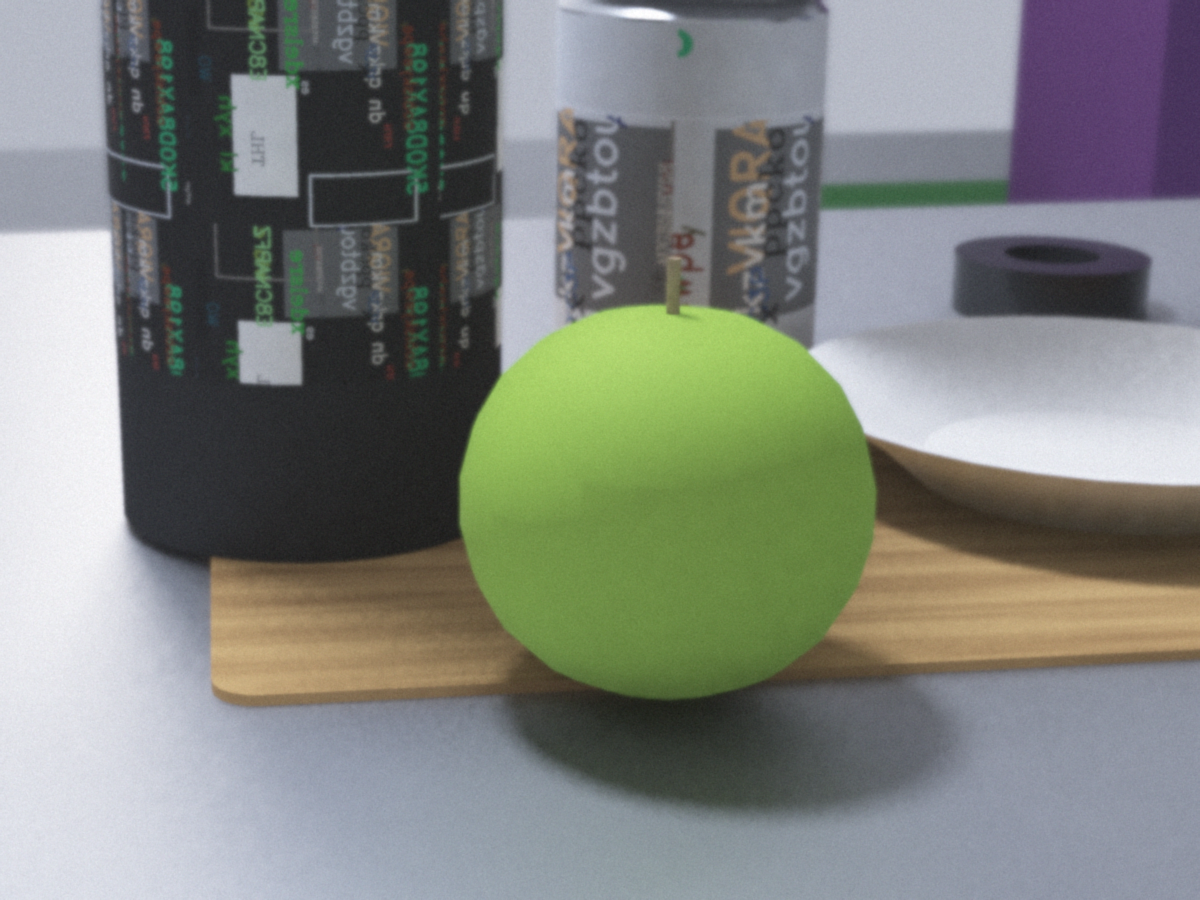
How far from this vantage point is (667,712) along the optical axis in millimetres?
399

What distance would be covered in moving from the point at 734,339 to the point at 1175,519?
15.5cm

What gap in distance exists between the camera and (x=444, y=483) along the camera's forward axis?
47.6cm

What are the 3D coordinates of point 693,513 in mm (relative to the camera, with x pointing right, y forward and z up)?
(16, 362, -11)

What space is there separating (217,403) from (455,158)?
0.238ft

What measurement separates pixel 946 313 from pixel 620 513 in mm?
379

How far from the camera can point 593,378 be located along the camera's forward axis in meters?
0.372

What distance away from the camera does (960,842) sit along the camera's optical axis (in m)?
0.351

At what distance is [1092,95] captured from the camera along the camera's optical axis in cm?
219.1

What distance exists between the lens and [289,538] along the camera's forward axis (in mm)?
464

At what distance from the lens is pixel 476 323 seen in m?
0.475

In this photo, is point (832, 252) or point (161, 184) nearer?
point (161, 184)

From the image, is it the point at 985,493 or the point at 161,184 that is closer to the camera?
the point at 161,184

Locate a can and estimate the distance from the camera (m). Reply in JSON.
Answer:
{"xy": [690, 157], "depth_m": 0.562}

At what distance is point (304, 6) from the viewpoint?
0.432 meters

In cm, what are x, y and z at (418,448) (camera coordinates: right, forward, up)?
(-3.9, 46.9, 0.0)

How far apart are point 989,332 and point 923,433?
0.059 meters
